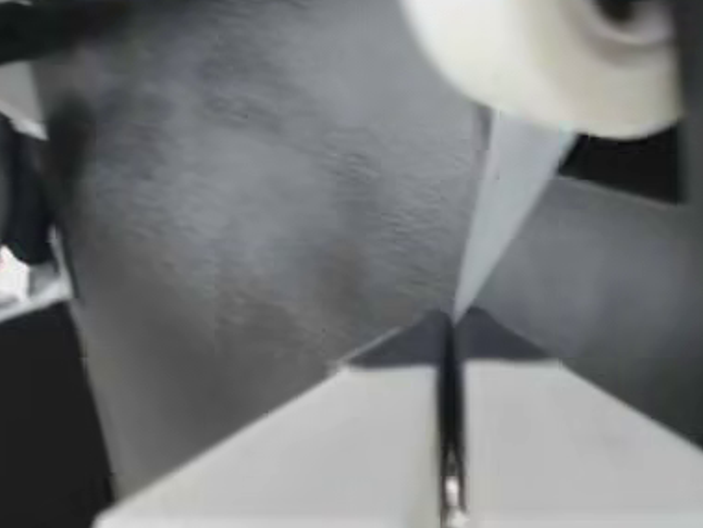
The camera sees the surface at (415, 54) at a depth of 25cm.
Along the camera's viewing axis, the surface at (589, 193) is 17cm out.
The camera is separated from the surface at (568, 163) by 17cm.
Measured point to point, the surface at (332, 10) and the surface at (34, 445) are 146cm apart.
From the viewpoint of this photo, the surface at (437, 10) is 14cm away.
As the crow flies, the surface at (437, 10) to the surface at (49, 49) is 26cm.
The surface at (49, 49) lies at roughly 38cm from the camera.
